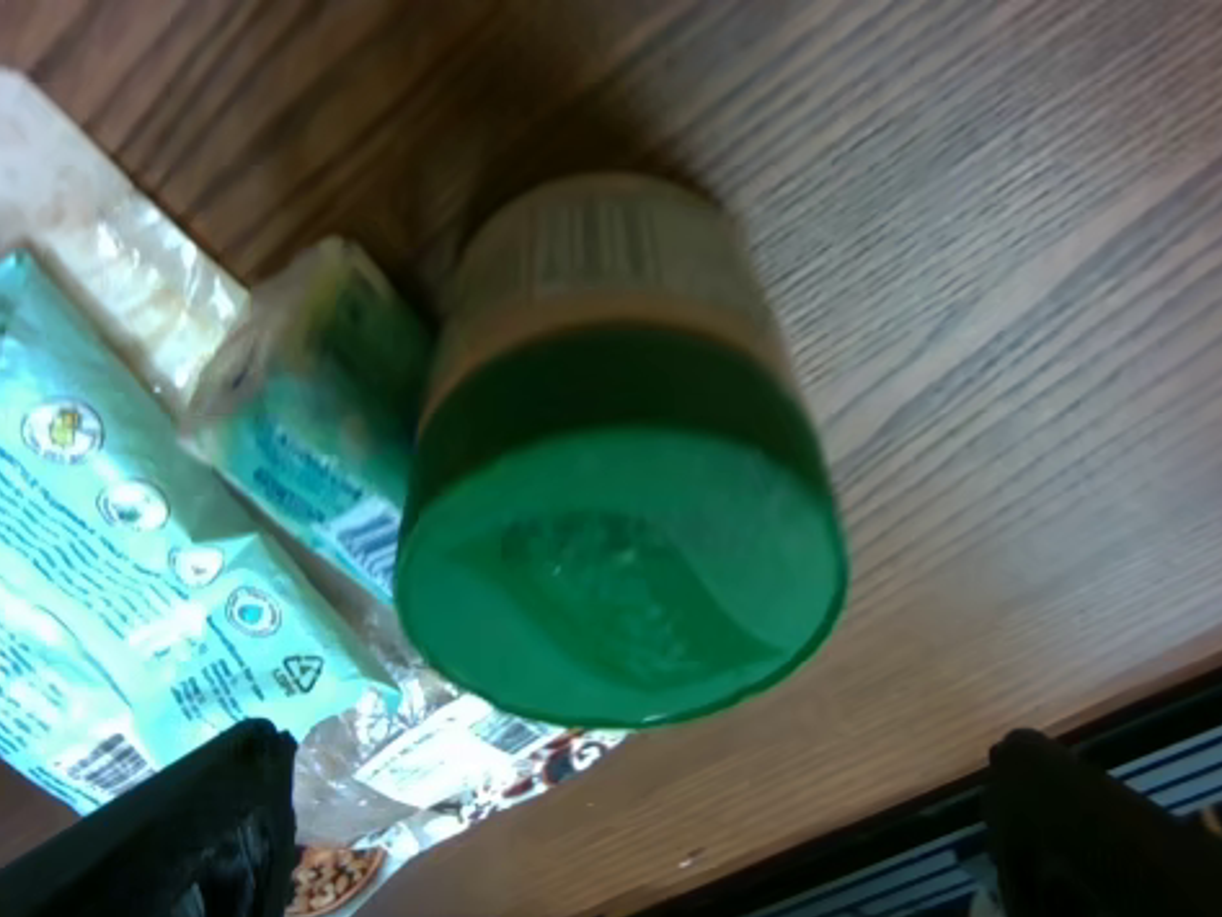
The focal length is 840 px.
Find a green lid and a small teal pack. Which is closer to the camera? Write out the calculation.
Green lid: at (623, 572), depth ≈ 11.8 cm
Small teal pack: at (73, 595), depth ≈ 17.6 cm
Depths: 11.8 < 17.6
Closer: green lid
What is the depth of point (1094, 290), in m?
0.192
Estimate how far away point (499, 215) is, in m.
0.160
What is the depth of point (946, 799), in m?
0.337
